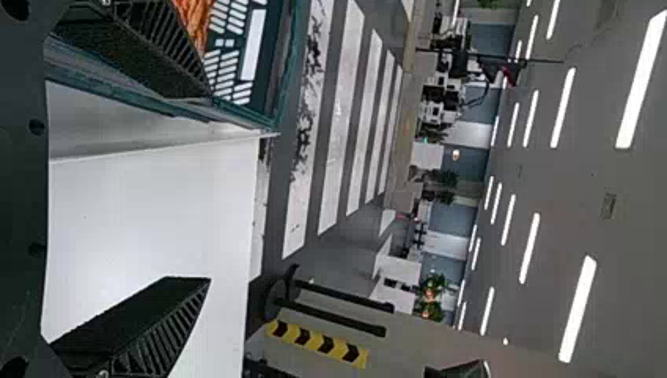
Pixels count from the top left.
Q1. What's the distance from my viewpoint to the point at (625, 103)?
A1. 354.8 cm

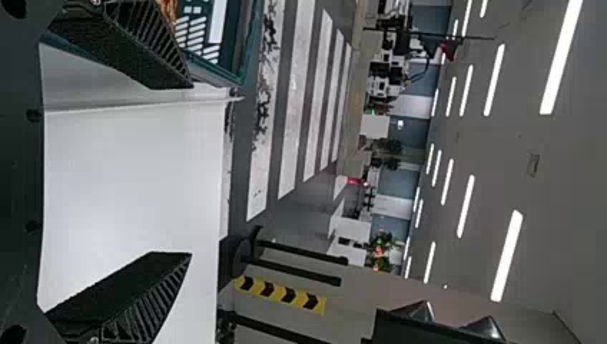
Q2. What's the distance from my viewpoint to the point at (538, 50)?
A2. 395.9 cm

